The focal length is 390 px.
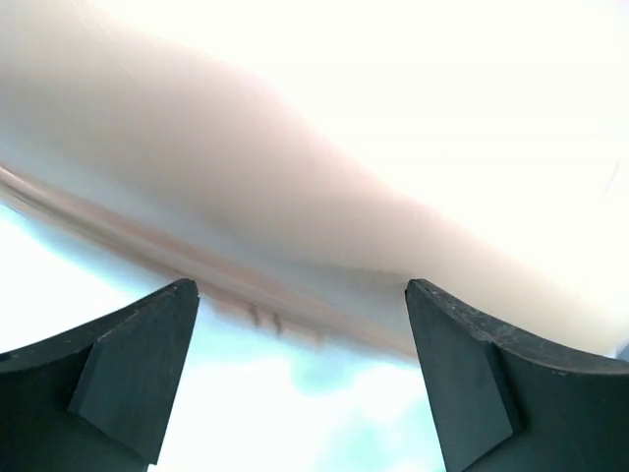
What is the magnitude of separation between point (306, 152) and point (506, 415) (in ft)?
0.33

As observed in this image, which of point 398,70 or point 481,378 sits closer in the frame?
point 481,378

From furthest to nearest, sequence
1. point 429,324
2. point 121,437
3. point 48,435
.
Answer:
1. point 429,324
2. point 121,437
3. point 48,435

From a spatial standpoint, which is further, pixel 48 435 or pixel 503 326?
pixel 503 326

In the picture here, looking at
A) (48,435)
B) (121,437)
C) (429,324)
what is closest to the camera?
(48,435)

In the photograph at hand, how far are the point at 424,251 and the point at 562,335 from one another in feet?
0.31

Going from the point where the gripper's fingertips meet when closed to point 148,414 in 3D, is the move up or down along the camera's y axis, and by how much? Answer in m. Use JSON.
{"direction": "down", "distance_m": 0.033}

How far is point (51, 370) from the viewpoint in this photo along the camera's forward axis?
6.8cm

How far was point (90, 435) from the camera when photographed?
79 millimetres

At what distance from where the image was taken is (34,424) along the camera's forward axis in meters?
0.06

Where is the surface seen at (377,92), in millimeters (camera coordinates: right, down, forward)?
(22, -52, 135)

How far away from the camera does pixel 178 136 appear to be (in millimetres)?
133

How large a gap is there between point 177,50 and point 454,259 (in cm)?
13.1

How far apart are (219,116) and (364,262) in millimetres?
77

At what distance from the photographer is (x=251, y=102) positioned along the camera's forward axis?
13.0 centimetres

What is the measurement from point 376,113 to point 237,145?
0.05 metres

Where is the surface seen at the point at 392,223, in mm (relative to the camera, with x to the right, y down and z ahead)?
(30, -6, 149)

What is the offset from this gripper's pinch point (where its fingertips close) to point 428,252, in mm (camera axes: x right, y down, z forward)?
(53, -11, 6)

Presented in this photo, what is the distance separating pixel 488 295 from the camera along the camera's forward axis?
0.17 m

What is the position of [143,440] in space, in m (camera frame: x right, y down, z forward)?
(-0.047, 0.055, 0.102)

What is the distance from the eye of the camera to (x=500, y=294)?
0.557 feet

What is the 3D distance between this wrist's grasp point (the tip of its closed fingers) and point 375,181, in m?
0.05

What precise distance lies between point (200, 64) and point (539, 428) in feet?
0.44

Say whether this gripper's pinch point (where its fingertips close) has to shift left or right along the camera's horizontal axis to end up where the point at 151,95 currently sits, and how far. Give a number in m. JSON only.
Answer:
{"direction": "left", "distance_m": 0.050}

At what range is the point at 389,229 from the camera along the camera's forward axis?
0.489ft

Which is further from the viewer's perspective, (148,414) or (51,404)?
(148,414)

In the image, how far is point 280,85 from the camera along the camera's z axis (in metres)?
0.13
